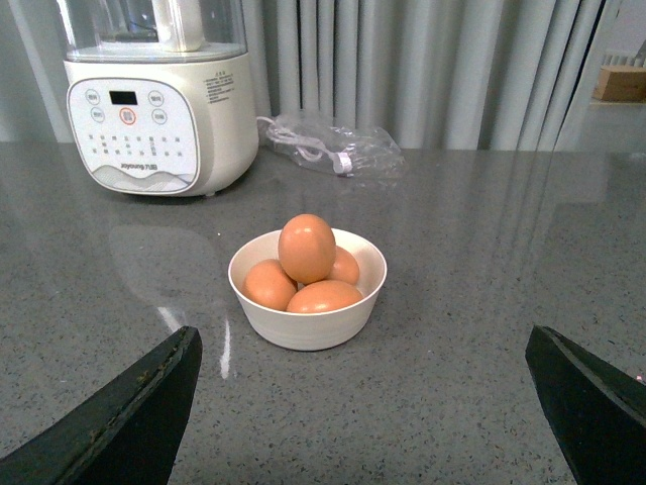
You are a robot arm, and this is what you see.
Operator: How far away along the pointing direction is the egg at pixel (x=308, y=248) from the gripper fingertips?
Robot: about 0.168 m
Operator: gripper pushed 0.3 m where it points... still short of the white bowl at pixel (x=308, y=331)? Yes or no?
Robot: no
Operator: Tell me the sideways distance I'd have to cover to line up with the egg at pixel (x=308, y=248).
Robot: left by 0.020 m
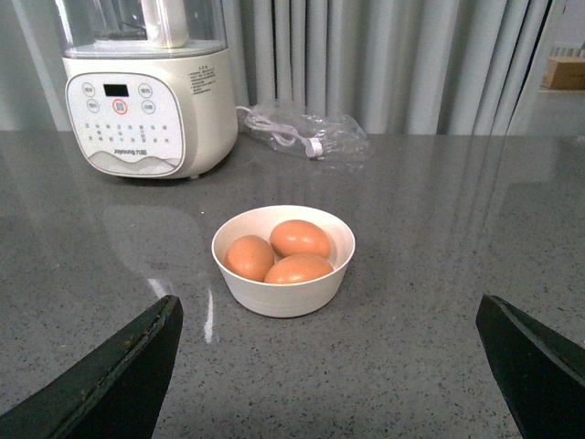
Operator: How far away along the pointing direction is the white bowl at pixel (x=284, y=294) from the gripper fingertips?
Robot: about 0.128 m
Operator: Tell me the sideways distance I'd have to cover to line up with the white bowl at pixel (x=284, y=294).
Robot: left by 0.015 m
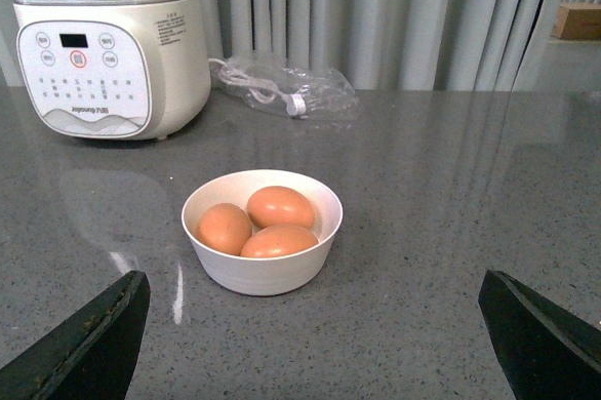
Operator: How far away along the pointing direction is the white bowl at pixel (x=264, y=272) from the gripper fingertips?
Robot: about 0.126 m
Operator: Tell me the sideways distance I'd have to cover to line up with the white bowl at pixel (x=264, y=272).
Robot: left by 0.015 m
